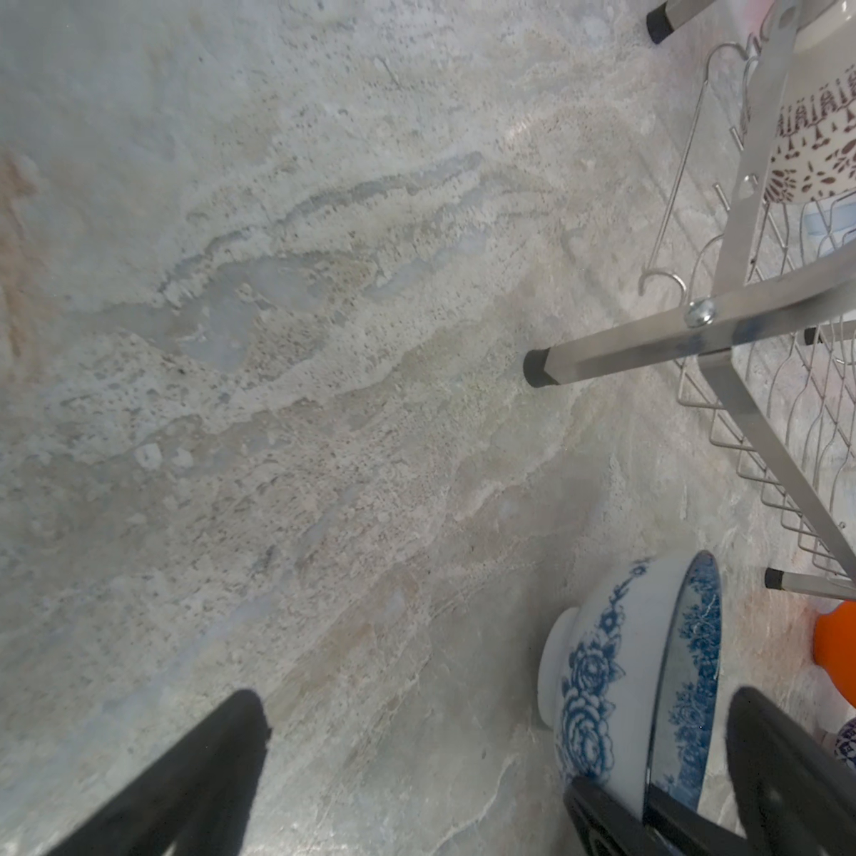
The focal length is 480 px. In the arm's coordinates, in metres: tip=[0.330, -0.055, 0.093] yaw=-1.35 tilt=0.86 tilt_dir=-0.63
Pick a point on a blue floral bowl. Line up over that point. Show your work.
Blue floral bowl: pixel (629, 658)
Going straight down, the gripper lands at: (334, 614)
Error right in the picture ~ 0.078 m
Error up in the picture ~ -0.018 m
Picture right, in the arm's axes = (cos(yaw), sin(yaw)) = (cos(-1.35), sin(-1.35)) = (0.219, -0.976)
Picture up, in the arm's axes = (-sin(yaw), cos(yaw)) = (0.976, 0.219)
Move = error right * picture right + error up * picture up = 0.078 * (0.219, -0.976) + (-0.018) * (0.976, 0.219) = (0.000, -0.080) m
Goal = tip + move = (0.330, -0.055) + (0.000, -0.080) = (0.330, -0.135) m
Distance to move = sqrt(0.000**2 + (-0.080)**2) = 0.080 m
Lined up before the move (within 0.02 m)? 0.080 >= 0.02, so no
